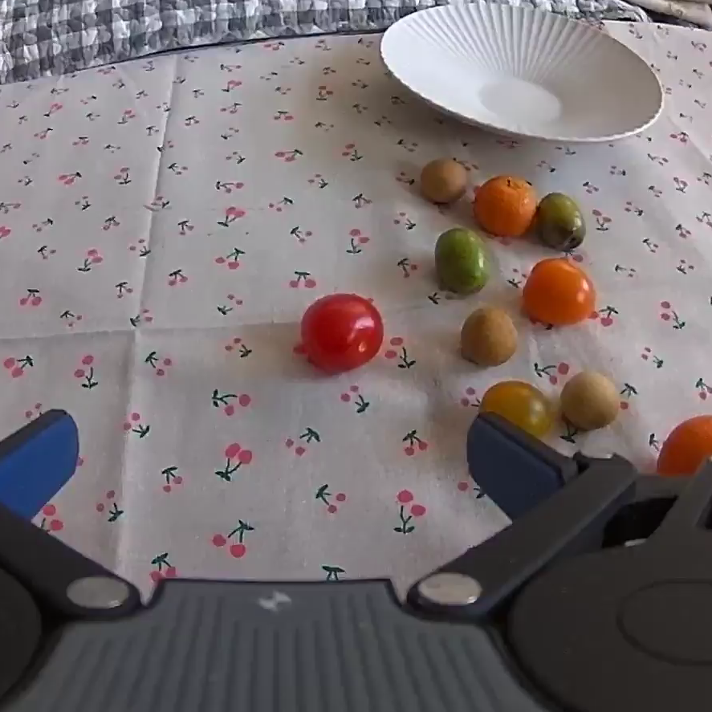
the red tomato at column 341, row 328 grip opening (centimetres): 3.8
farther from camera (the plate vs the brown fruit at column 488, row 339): plate
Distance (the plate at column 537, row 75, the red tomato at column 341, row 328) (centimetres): 31.3
